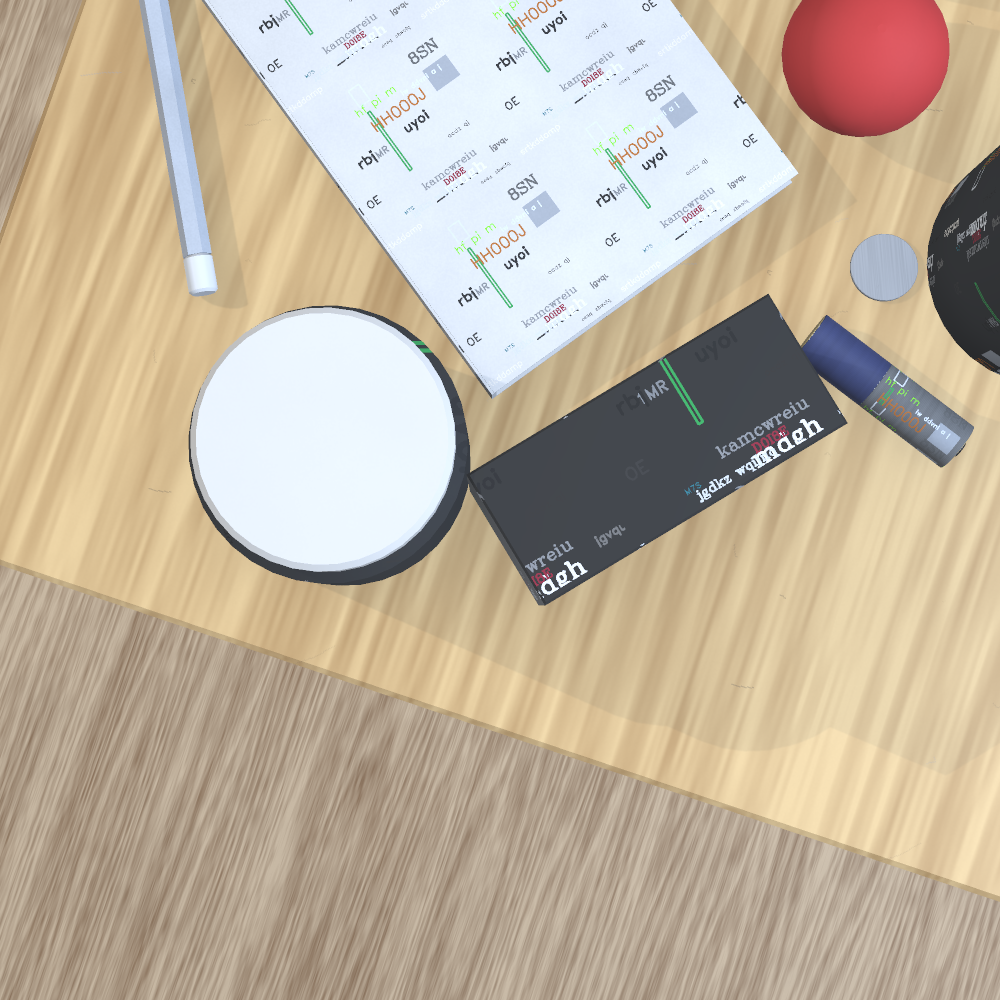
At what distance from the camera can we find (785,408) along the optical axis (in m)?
0.580

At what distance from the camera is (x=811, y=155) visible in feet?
2.223

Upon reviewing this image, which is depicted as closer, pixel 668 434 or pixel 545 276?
pixel 668 434

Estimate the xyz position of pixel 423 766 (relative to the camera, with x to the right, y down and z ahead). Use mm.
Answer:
(-53, 183, 1300)

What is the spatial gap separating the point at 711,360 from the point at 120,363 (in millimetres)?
220

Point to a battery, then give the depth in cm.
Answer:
(886,392), 65.5 cm

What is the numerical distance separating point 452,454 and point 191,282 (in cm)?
14.5

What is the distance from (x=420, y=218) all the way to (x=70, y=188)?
0.419ft

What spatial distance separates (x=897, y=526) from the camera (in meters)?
0.671

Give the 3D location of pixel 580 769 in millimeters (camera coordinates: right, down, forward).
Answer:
(55, 185, 1300)

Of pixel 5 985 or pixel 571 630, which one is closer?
pixel 571 630

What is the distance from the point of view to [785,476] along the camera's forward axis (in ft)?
2.203

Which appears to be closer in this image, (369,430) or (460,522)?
(369,430)

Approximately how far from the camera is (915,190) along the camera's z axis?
2.221 ft

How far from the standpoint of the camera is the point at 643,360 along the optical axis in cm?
67.4

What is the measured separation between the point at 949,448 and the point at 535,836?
2.301ft

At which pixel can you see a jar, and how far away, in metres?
(330,446), 0.574 metres

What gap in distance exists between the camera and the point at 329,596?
66.9 centimetres

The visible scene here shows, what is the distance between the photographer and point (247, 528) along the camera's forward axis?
0.572 m
